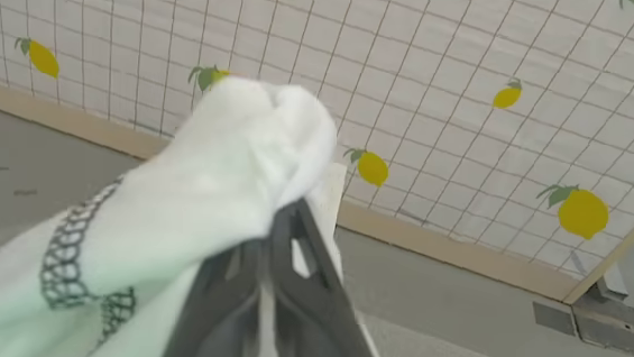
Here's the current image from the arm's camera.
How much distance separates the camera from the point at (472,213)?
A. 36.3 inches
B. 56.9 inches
A
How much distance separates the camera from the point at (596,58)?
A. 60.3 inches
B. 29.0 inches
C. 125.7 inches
B
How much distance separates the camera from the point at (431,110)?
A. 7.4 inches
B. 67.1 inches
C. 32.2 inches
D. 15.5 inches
C
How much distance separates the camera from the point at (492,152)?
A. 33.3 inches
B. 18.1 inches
A
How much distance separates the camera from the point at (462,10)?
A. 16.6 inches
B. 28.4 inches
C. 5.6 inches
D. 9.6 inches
B
